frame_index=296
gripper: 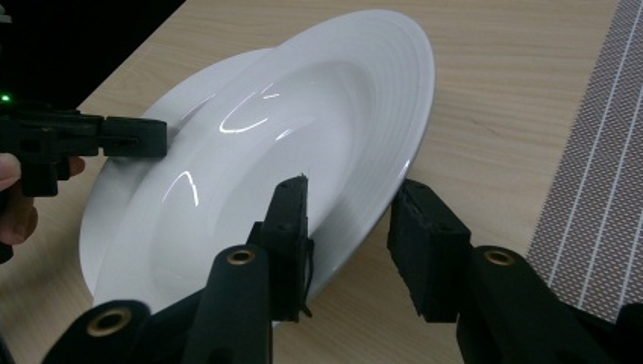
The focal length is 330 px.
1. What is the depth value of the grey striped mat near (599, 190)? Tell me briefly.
Roughly 17.0 cm.
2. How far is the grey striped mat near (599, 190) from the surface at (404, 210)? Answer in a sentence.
I get 14.9 cm.
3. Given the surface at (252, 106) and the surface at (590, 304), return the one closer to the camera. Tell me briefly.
the surface at (590, 304)
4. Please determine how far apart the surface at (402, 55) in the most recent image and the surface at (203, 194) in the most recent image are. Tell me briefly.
~14.5 cm
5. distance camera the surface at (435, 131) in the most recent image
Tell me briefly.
About 22.3 cm from the camera.
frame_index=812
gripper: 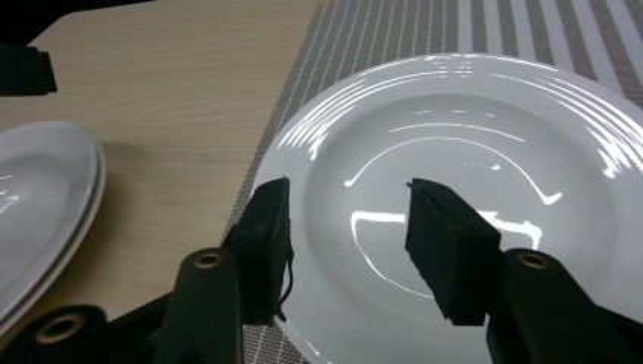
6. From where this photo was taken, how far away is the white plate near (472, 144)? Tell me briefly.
Depth: 22.1 cm.
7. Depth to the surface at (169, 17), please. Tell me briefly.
Approximately 46.7 cm.
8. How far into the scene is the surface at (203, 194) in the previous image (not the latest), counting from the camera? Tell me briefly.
Maybe 21.2 cm.
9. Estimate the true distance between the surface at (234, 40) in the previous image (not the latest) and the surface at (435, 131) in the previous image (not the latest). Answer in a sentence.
It's about 26.8 cm.
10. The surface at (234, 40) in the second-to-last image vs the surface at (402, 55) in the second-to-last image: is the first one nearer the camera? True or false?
false
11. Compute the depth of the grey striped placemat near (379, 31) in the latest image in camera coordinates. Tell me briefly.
32.5 cm or so.
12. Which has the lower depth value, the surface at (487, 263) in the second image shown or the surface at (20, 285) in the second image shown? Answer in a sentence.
The nearer one is the surface at (487, 263) in the second image shown.
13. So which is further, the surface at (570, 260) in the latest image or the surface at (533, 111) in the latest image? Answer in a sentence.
The surface at (533, 111) in the latest image is further.
